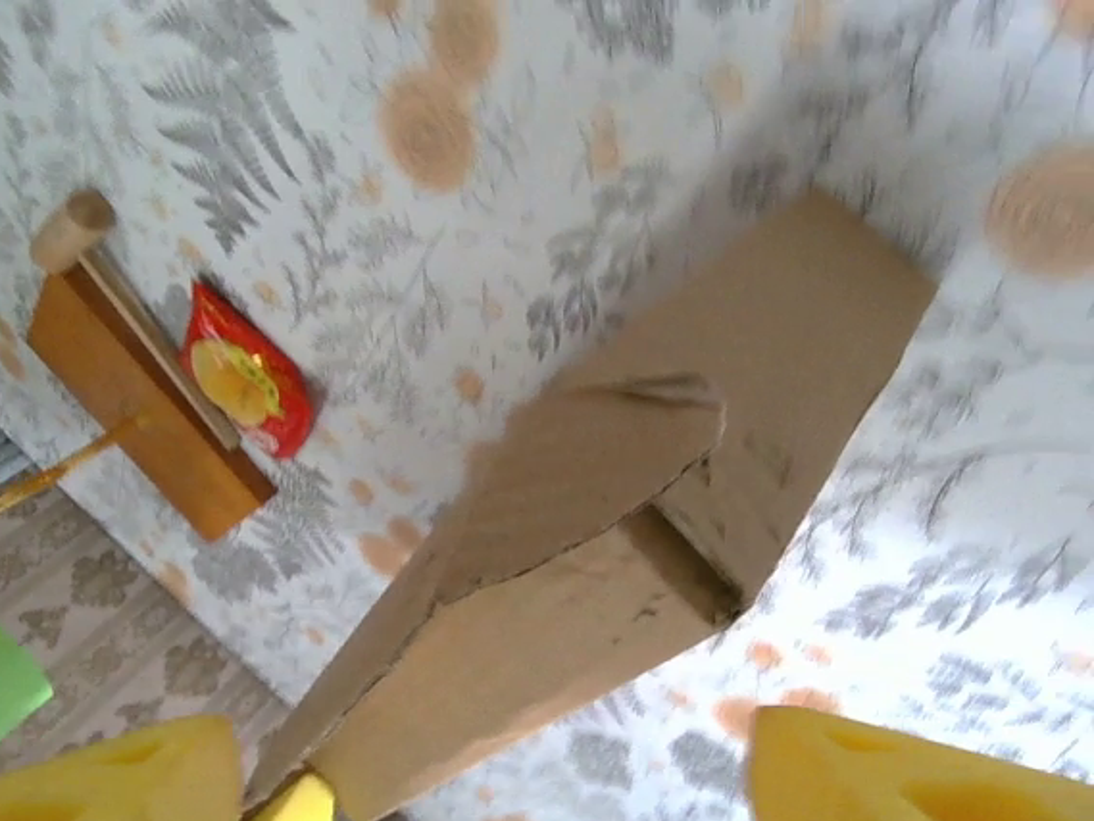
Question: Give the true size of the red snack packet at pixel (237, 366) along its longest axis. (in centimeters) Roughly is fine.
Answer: Best guess, 10 cm.

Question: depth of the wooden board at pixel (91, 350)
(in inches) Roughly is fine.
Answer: Roughly 21 in.

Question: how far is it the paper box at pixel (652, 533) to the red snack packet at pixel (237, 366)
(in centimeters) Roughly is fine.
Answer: The distance is about 37 cm.

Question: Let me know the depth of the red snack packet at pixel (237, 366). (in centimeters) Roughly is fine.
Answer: Depth: 45 cm.

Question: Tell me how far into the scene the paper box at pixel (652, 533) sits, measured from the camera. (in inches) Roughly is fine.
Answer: About 5 in from the camera.

